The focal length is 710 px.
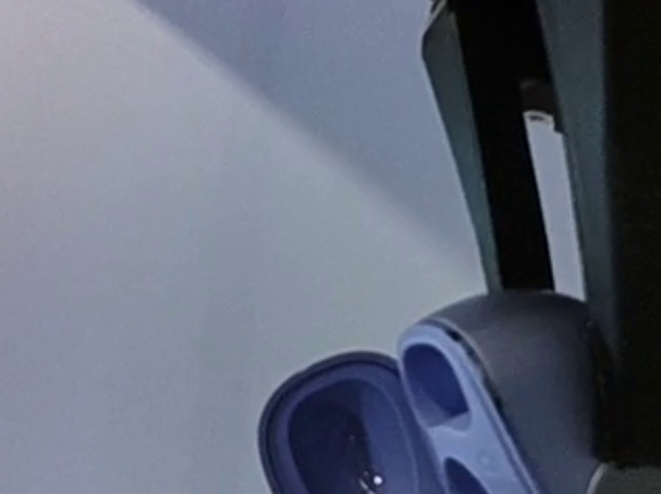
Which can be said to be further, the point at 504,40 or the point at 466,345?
the point at 504,40

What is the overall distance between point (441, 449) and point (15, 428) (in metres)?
0.575

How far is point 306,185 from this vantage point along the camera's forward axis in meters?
0.687

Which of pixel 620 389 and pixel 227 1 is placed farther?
pixel 227 1

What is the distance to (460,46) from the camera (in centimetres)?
11.7

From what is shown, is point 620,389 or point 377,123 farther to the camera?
point 377,123

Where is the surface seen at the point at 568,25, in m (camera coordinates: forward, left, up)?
(0.079, -0.028, 0.027)

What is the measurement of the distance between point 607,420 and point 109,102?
0.684 m

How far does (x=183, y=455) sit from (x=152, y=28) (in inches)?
17.50

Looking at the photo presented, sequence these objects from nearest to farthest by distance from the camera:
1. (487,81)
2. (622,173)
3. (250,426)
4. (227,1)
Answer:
(622,173), (487,81), (250,426), (227,1)

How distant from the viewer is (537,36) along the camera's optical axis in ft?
0.389

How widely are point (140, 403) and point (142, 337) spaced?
0.196ft

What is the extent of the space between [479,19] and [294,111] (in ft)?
1.992

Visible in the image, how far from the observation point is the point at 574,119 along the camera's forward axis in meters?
0.081

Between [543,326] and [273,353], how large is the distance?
554mm

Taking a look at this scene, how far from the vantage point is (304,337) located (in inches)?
25.04

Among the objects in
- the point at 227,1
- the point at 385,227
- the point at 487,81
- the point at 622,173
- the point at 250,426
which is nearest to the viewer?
the point at 622,173

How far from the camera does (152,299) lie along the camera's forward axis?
24.77 inches

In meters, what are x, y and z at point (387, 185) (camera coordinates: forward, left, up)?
(0.698, -0.056, 0.061)

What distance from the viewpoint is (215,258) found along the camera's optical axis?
2.134ft

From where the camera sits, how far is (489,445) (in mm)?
82

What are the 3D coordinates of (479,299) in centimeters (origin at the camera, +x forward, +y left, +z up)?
(9.2, -2.0, -0.7)

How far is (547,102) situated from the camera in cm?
12.2
